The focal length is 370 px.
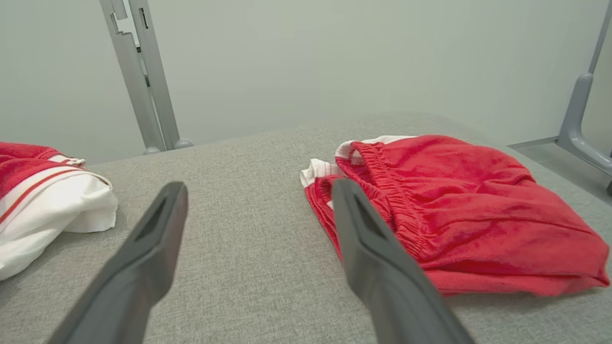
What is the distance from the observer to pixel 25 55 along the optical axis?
0.562 meters

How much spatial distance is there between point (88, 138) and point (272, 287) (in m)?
0.603

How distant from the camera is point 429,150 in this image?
0.341 metres

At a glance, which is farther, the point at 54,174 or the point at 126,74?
the point at 126,74

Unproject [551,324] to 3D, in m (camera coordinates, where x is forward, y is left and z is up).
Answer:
(0.230, -0.139, -0.087)

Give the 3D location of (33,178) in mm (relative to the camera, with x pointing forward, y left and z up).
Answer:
(262, 218, -6)

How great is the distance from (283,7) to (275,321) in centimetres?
60.0

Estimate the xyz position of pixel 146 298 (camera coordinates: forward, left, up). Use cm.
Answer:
(7.3, 3.4, -2.7)

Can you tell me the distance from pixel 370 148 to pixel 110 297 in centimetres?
26.9

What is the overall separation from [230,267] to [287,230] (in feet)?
0.186

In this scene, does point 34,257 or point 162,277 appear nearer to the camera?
point 162,277

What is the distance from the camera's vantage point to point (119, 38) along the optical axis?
605 mm

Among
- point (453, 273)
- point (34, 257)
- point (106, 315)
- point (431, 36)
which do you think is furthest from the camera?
point (431, 36)

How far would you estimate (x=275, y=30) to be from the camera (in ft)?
2.260

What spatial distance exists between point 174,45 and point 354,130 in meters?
0.398

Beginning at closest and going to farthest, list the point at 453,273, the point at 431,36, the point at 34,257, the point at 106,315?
the point at 106,315
the point at 453,273
the point at 34,257
the point at 431,36

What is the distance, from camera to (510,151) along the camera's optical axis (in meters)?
0.428

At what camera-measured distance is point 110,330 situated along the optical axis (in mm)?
60

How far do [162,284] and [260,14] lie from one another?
67.0cm

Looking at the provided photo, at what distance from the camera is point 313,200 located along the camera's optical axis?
318mm

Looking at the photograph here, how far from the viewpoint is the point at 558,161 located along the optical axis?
1045 millimetres

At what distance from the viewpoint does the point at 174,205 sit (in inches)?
3.62
